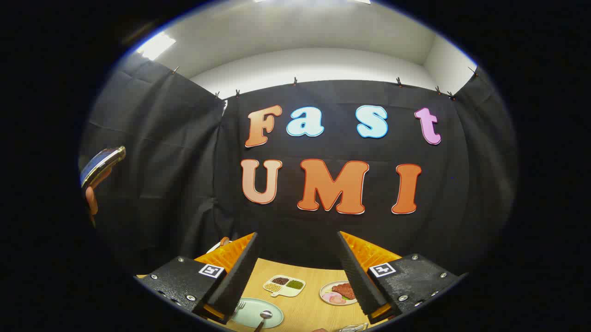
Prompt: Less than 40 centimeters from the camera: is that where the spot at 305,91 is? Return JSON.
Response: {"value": false}

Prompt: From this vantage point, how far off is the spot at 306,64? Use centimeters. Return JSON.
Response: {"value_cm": 94.4}

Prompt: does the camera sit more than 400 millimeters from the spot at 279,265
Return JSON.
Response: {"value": true}

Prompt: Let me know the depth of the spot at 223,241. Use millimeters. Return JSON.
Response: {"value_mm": 537}

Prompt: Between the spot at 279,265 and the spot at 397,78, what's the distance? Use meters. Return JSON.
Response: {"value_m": 1.658}

